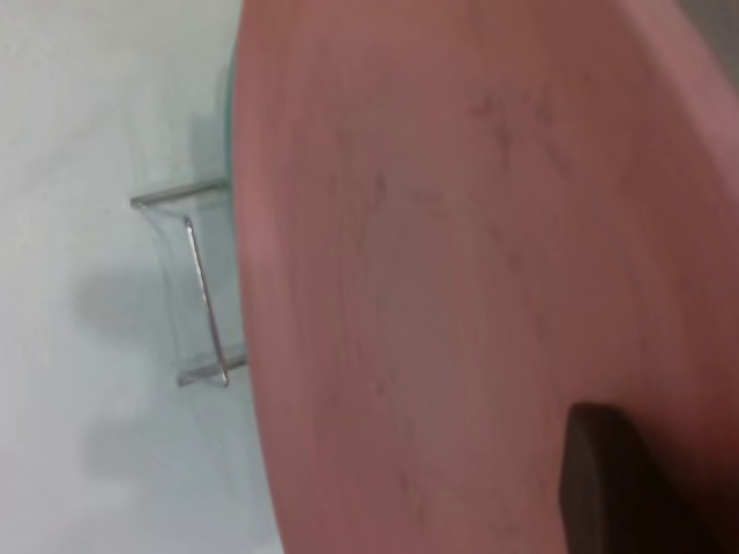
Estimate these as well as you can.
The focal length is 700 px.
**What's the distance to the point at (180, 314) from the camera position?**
Roughly 34.0 cm

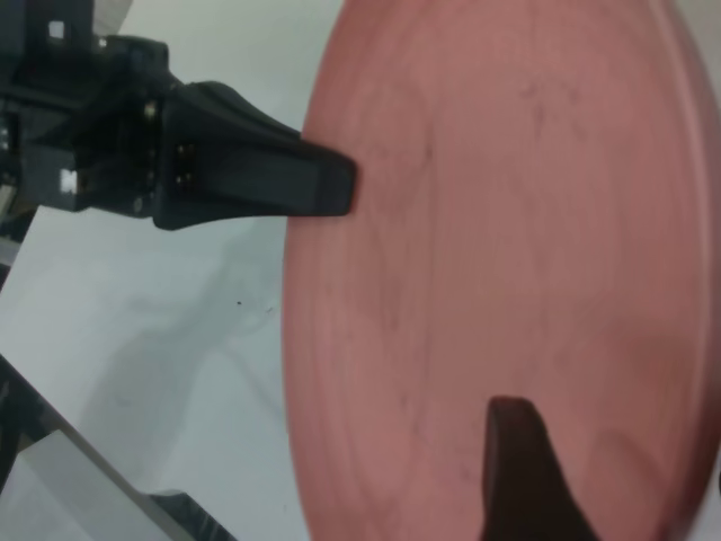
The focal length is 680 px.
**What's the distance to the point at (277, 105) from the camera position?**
Roughly 54.9 cm

